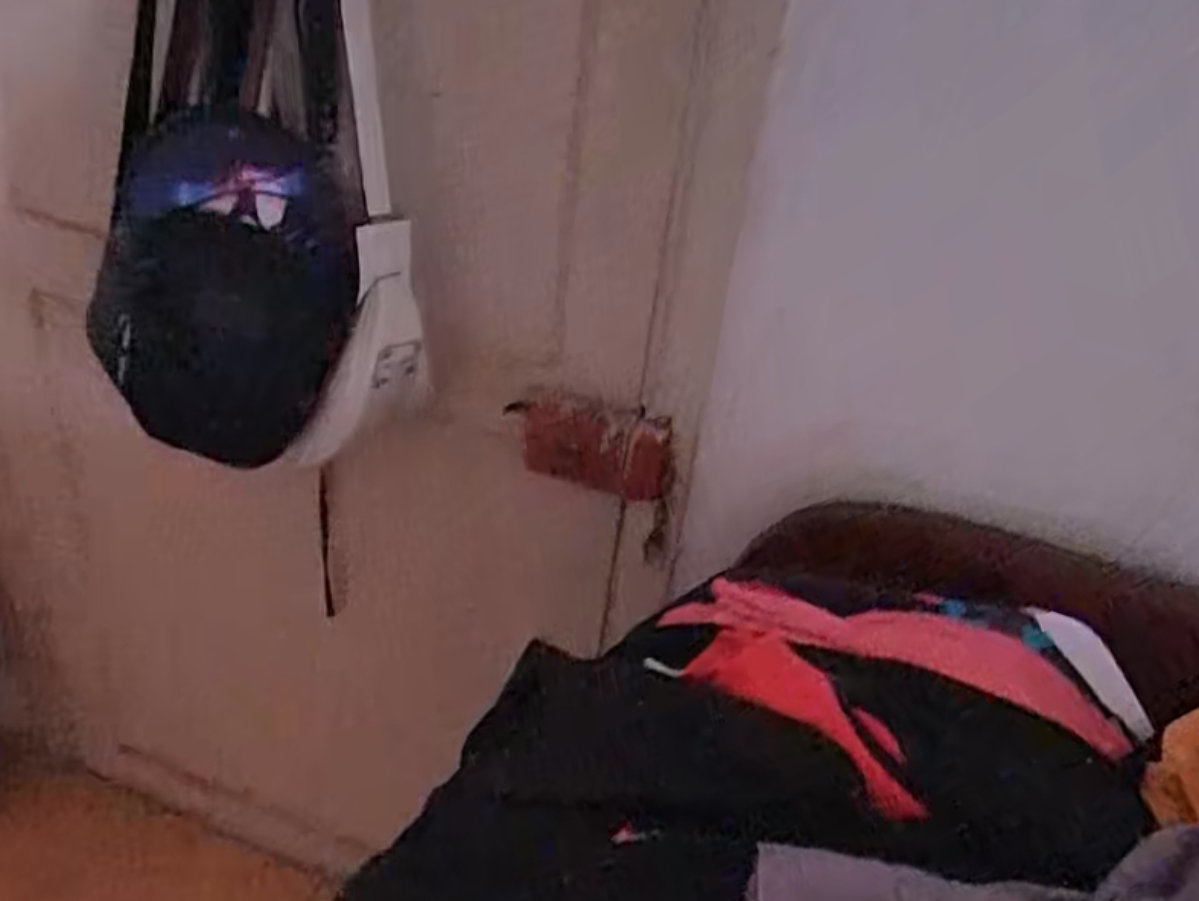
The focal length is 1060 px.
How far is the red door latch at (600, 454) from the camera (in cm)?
104.1
